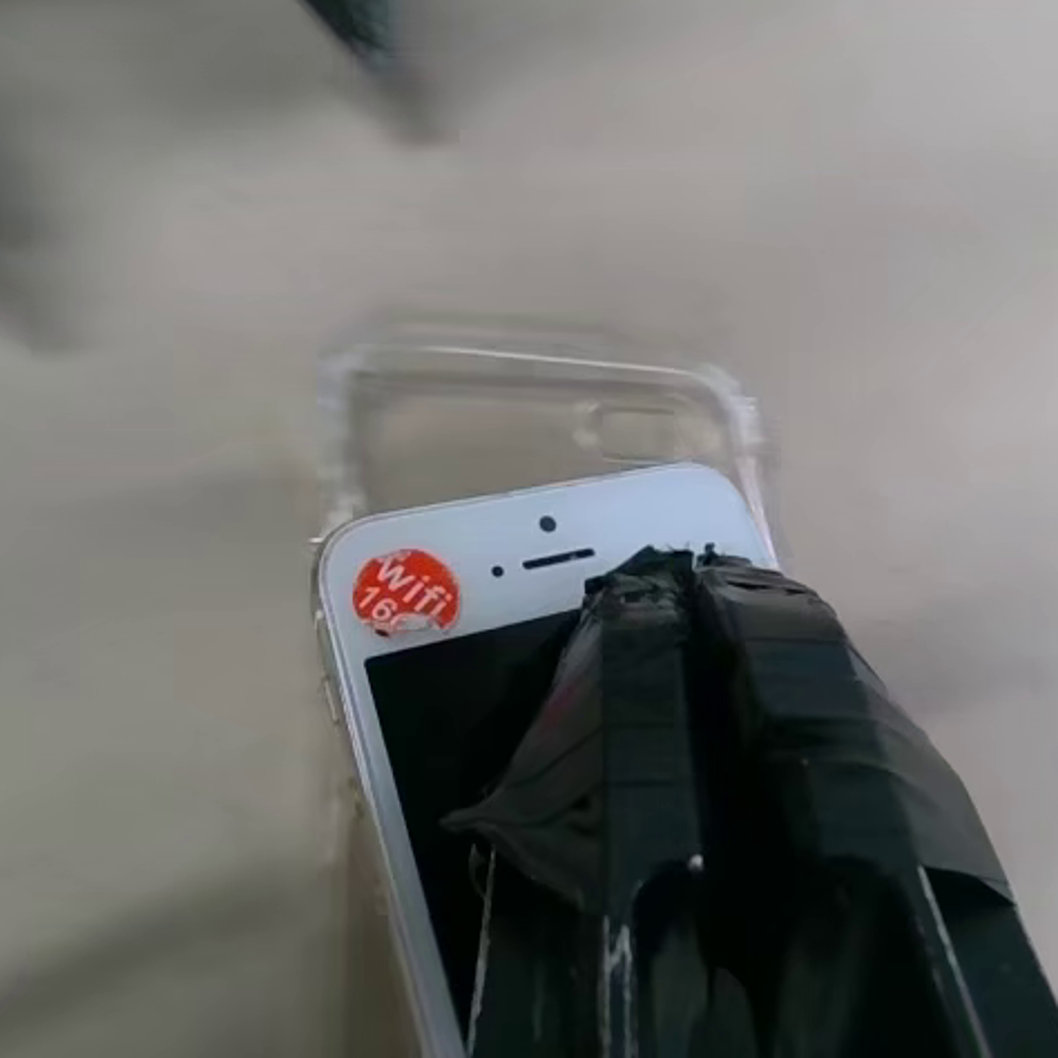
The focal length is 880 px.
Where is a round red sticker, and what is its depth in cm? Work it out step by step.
Location: (407, 590)
Opposite edges: (353, 591), (458, 591)
Apparent size = 458 - 353 = 105 px
Actual size ≈ 1.1 cm
Depth = focal length × actual size / apparent size = 880 × 1.1 / 105 = 9.2 cm
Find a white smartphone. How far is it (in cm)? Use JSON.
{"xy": [447, 606], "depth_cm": 9.3}
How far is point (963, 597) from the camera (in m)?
0.125
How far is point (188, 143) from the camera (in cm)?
11.1
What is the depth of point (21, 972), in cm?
8.2
